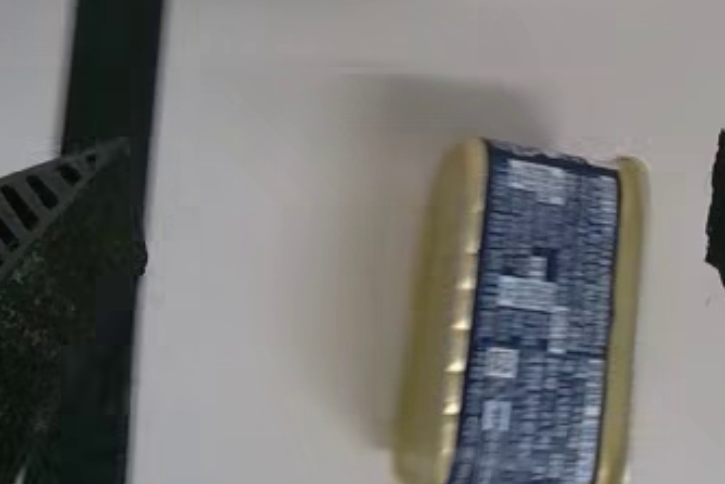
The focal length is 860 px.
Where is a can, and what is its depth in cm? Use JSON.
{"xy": [513, 419], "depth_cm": 21.4}
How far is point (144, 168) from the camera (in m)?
0.237
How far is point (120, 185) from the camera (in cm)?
11.5
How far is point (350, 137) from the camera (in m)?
0.259
